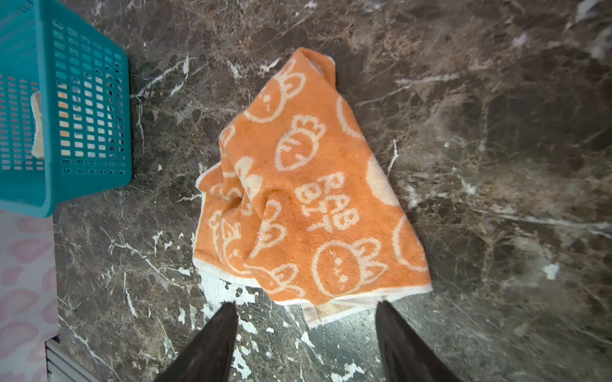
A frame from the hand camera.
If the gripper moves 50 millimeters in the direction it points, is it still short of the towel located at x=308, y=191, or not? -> Yes
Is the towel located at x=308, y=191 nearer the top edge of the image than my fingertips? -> Yes
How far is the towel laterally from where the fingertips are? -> Right by 6 millimeters
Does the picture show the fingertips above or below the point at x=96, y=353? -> Above
